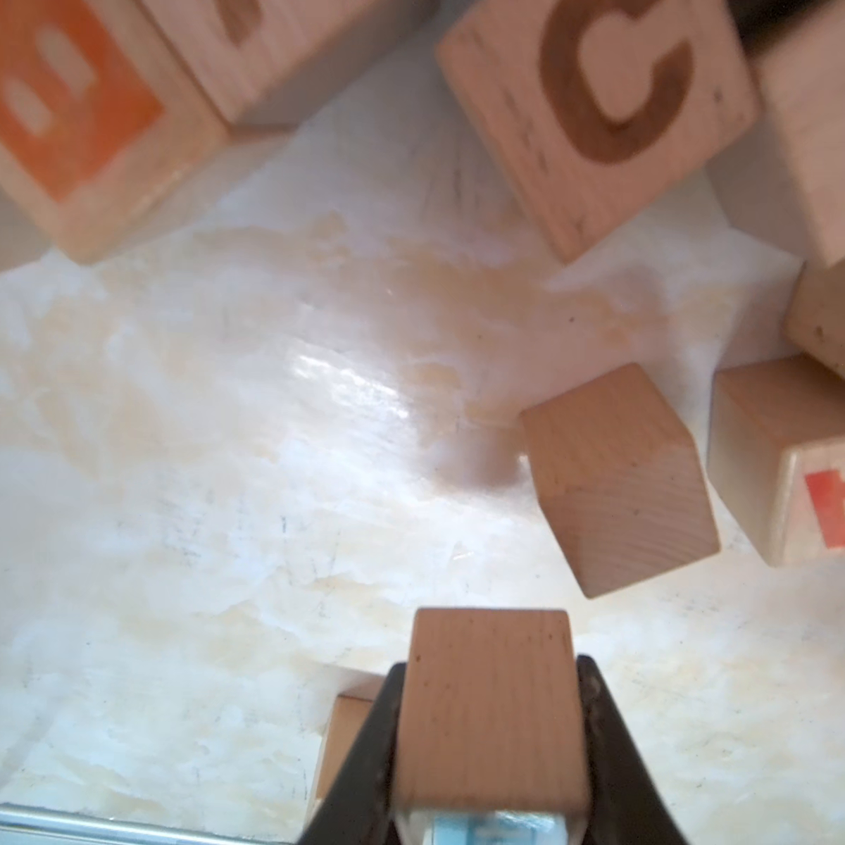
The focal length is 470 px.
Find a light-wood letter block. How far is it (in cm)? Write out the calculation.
Location: (620, 482)
Endpoints: (541, 506), (696, 450)
Size in the image = sqrt((696 - 541)**2 + (506 - 450)**2) = 165 px
Physical size ~ 2.9 cm
Distance = focal length * physical size / size in the image = 470 * 2.9 / 165 = 8.3 cm
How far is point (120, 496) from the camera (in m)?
0.120
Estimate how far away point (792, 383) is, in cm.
9.6
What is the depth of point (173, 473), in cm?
11.8
